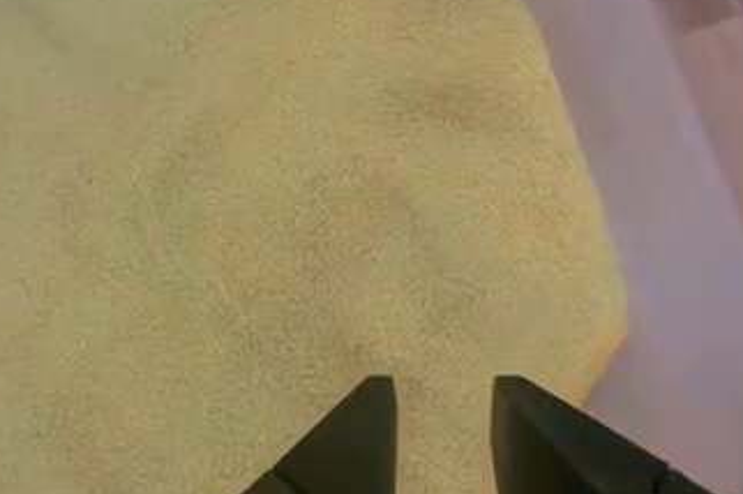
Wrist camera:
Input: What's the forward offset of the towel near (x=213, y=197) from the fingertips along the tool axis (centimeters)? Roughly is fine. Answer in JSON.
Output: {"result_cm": 14}
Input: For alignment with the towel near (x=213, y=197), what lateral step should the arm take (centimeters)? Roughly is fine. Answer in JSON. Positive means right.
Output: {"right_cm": -6}
